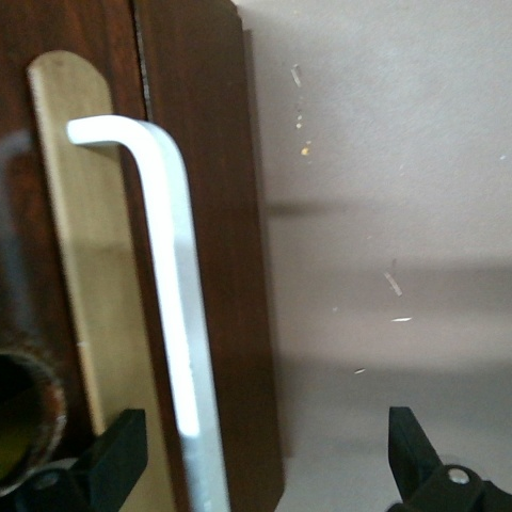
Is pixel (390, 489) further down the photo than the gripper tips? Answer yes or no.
yes
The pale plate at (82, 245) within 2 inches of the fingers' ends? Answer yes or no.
no
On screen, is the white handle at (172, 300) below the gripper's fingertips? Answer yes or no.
no
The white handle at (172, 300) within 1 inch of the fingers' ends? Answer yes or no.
no
